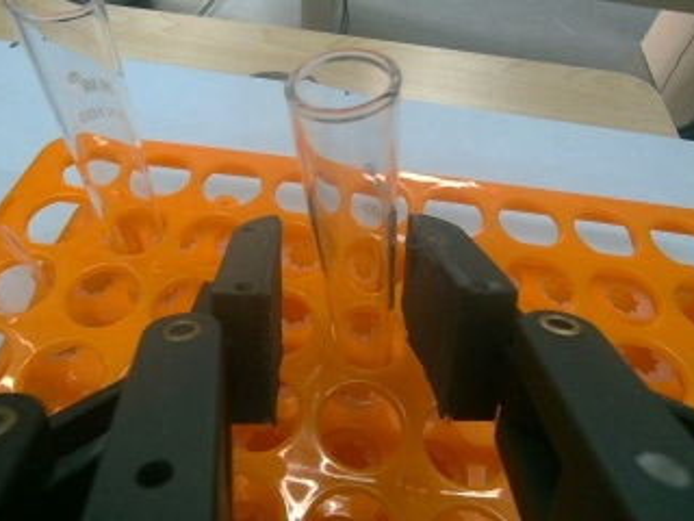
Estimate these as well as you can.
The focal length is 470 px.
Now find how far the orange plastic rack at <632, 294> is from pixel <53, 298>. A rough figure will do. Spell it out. Fifteen centimetres
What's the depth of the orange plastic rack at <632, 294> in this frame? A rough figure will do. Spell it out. Thirteen centimetres
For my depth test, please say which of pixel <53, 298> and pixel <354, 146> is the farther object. Pixel <53, 298>
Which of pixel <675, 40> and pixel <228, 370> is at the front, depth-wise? Pixel <228, 370>
